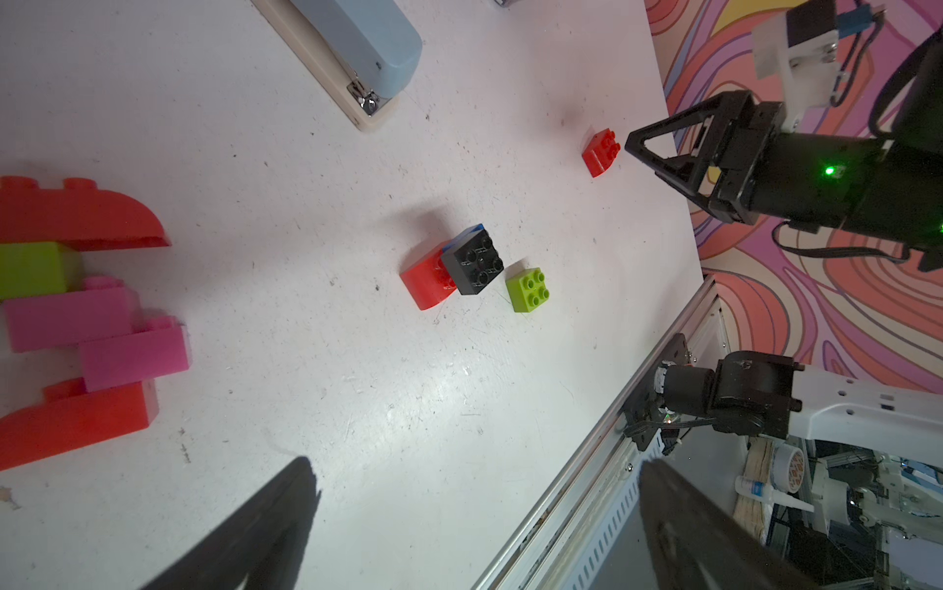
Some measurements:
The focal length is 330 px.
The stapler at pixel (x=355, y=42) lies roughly 8.3 in from the fingertips.
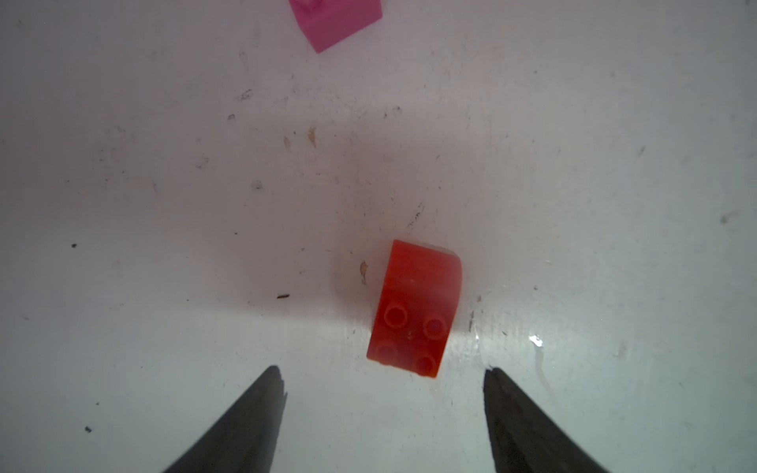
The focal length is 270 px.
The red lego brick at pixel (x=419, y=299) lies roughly 1.2 in from the fingertips.
